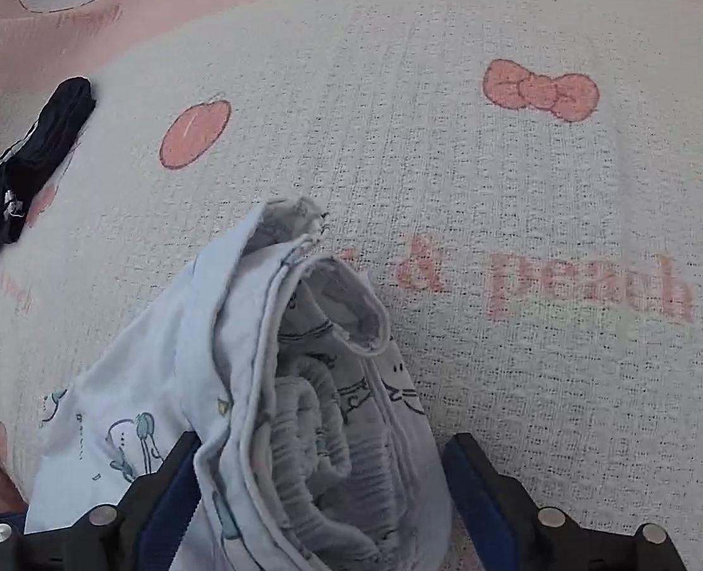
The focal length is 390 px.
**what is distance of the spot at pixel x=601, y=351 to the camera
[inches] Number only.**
4.3

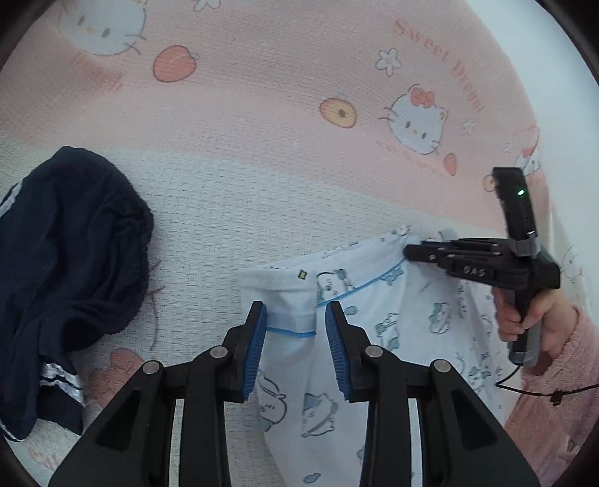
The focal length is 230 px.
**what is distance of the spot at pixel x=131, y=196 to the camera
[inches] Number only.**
5.4

